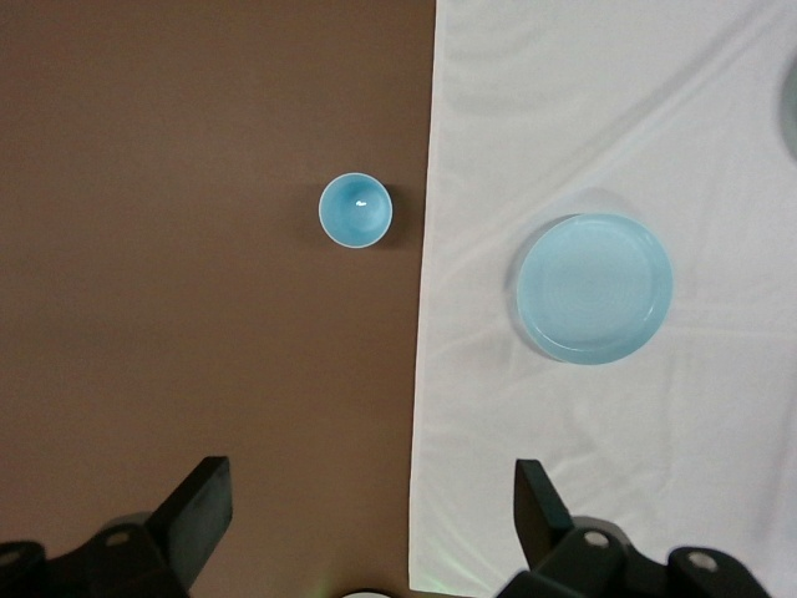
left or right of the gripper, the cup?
left
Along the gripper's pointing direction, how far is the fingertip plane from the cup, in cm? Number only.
42.5
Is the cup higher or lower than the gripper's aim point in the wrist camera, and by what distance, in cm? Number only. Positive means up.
13.8
